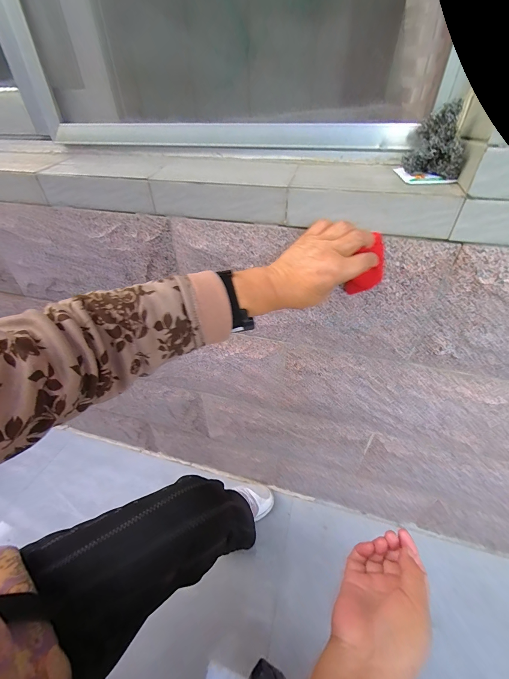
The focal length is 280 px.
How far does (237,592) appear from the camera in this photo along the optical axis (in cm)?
69.7

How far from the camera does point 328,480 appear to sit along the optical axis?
0.736m

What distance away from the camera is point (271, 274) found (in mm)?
338

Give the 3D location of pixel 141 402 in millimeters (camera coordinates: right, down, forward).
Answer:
(-299, 165, 731)

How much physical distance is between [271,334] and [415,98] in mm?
487

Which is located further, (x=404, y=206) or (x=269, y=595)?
(x=269, y=595)

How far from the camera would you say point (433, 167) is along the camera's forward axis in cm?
33.6

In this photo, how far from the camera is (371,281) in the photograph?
1.173ft

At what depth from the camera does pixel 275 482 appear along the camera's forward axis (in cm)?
82.4

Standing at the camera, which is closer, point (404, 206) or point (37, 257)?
point (404, 206)

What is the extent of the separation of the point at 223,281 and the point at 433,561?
917 millimetres

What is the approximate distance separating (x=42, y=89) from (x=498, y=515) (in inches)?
54.58

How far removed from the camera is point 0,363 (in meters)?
0.195

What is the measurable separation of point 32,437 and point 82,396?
4.6 centimetres

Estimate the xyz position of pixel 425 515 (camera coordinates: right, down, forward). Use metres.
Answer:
(0.443, 0.454, 0.713)

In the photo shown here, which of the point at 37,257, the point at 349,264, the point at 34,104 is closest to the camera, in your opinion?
the point at 349,264

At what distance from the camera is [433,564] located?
718 millimetres

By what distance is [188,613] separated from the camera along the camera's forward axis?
65.7 centimetres

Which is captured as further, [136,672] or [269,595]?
[269,595]

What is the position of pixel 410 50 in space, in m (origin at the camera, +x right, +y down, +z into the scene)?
(0.266, -0.492, 0.470)

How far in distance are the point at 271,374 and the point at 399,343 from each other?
0.238 metres

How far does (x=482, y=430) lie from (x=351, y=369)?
0.259 metres

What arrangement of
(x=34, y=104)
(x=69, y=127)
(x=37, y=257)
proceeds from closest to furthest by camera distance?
(x=69, y=127) → (x=37, y=257) → (x=34, y=104)
